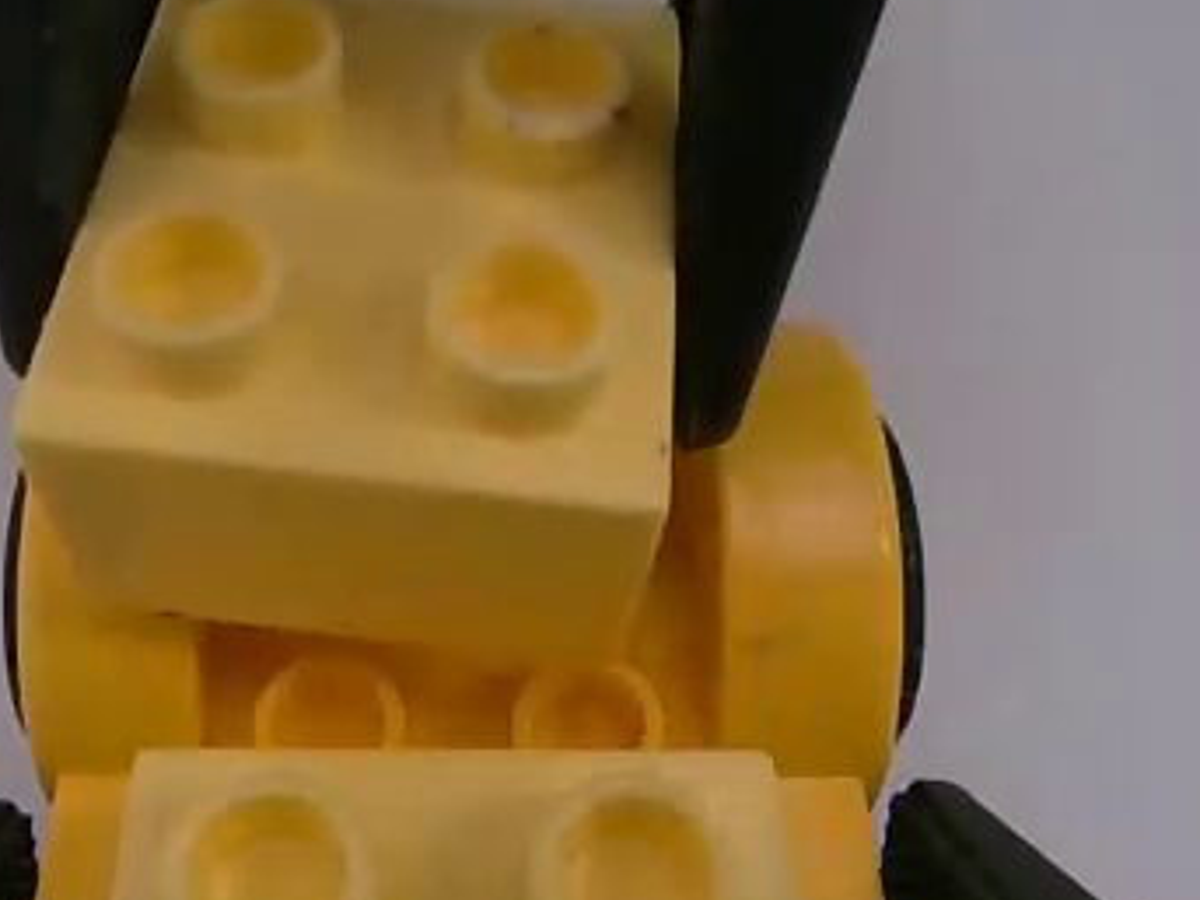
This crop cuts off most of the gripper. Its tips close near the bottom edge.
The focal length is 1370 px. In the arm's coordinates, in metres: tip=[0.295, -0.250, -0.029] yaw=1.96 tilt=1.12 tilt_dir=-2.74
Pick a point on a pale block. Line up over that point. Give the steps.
Pale block: pixel (355, 365)
Where the gripper would land: (460, 873)
Error right in the image ≈ -0.005 m
Error up in the image ≈ 0.012 m
Image right, in the arm's axes = (cos(yaw), sin(yaw)) = (cos(1.96), sin(1.96)) = (-0.379, 0.925)
Image up, in the arm's axes = (-sin(yaw), cos(yaw)) = (-0.925, -0.379)
Move = error right * image right + error up * image up = -0.005 * (-0.379, 0.925) + 0.012 * (-0.925, -0.379) = (-0.009, -0.009) m
Goal = tip + move = (0.295, -0.250) + (-0.009, -0.009) = (0.286, -0.259) m
Length of the move = sqrt((-0.009)^2 + (-0.009)^2) = 0.013 m
Lined up before the move (within 0.02 m)? 0.013 < 0.02, so yes
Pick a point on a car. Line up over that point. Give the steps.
Car: pixel (813, 541)
Where the gripper would land: (460, 873)
Error right in the image ≈ 0.022 m
Error up in the image ≈ 0.012 m
Image right, in the arm's axes = (cos(yaw), sin(yaw)) = (cos(1.96), sin(1.96)) = (-0.379, 0.925)
Image up, in the arm's axes = (-sin(yaw), cos(yaw)) = (-0.925, -0.379)
Move = error right * image right + error up * image up = 0.022 * (-0.379, 0.925) + 0.012 * (-0.925, -0.379) = (-0.019, 0.016) m
Goal = tip + move = (0.295, -0.250) + (-0.019, 0.016) = (0.276, -0.234) m
Length of the move = sqrt((-0.019)^2 + 0.016^2) = 0.025 m
Lined up before the move (within 0.02 m)? 0.025 >= 0.02, so no
